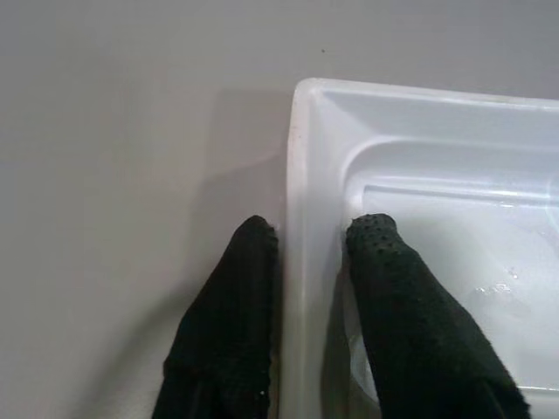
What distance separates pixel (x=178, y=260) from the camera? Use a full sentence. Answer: Pixel (x=178, y=260) appears at a camera distance of 104 mm.
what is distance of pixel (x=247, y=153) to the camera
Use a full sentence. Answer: In camera coordinates, pixel (x=247, y=153) has a depth of 122 mm.
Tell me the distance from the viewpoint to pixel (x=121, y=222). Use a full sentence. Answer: The depth of pixel (x=121, y=222) is 109 mm.
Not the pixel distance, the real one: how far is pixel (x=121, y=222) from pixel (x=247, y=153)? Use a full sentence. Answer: The real-world distance between pixel (x=121, y=222) and pixel (x=247, y=153) is approximately 46 mm.
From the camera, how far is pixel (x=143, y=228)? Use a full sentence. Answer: From the lens, pixel (x=143, y=228) is about 109 mm away.
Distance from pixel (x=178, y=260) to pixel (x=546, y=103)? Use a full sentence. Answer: The distance from pixel (x=546, y=103) to pixel (x=178, y=260) is 112 mm.
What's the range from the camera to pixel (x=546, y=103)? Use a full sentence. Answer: Pixel (x=546, y=103) sits 97 mm from the camera.
